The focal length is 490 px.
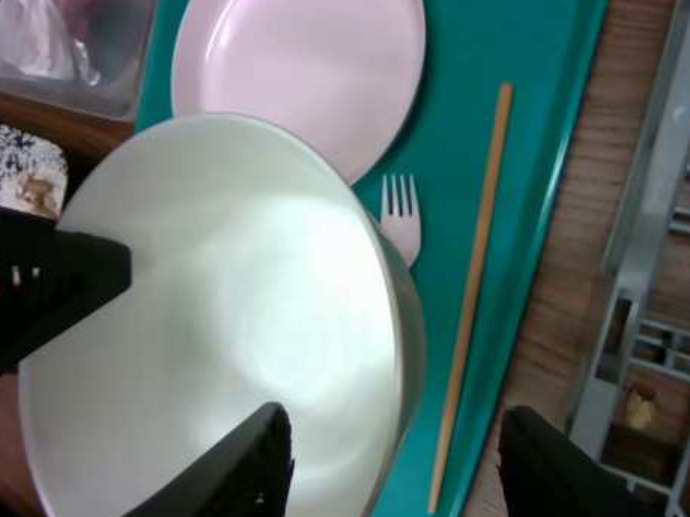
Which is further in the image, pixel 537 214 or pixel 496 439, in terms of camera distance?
pixel 496 439

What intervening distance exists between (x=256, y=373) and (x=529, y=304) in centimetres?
15.5

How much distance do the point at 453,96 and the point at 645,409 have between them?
0.188 m

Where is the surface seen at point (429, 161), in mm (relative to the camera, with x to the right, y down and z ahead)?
(48, -55, 273)

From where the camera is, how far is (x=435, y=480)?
27.1 centimetres

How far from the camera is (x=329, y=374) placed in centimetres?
14.8

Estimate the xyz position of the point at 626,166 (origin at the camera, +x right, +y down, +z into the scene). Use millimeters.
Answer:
(138, -46, 226)

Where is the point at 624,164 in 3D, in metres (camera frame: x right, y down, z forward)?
(0.138, -0.046, 0.226)

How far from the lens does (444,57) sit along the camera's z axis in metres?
0.268

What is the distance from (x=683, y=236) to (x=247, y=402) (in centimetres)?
20.3

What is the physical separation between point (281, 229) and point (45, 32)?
354 mm

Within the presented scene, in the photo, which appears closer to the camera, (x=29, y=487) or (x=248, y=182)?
(x=248, y=182)

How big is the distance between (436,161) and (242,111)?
0.144 metres

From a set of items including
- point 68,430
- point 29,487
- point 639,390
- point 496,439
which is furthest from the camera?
point 29,487

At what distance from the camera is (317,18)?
0.305 m

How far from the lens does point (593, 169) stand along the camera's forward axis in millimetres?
233

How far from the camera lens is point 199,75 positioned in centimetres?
34.8

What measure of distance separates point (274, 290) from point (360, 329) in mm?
33

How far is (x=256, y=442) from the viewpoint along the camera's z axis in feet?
0.253

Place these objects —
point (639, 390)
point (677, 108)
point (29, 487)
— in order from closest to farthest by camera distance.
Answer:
1. point (677, 108)
2. point (639, 390)
3. point (29, 487)

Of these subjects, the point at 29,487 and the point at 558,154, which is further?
the point at 29,487

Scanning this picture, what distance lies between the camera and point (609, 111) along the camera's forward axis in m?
0.228

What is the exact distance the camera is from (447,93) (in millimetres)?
267
